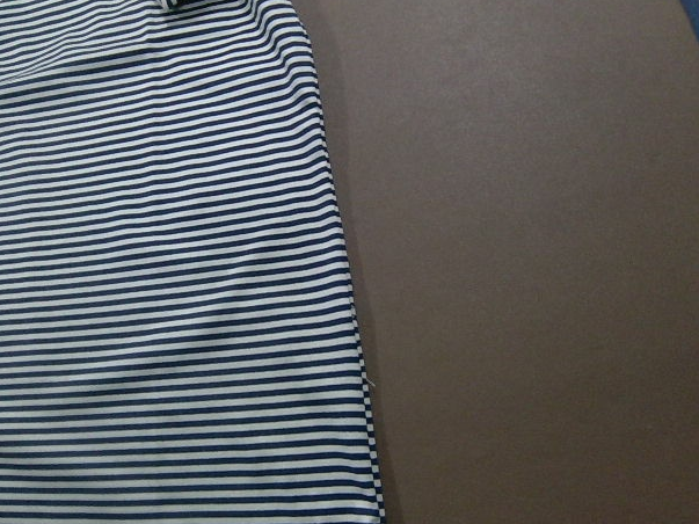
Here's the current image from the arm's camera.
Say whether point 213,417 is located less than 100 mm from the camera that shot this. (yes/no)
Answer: No
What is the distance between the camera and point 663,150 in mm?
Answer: About 259 mm
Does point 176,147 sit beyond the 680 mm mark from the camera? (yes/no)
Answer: No
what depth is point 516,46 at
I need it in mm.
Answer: About 287 mm
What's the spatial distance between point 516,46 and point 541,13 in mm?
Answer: About 24 mm
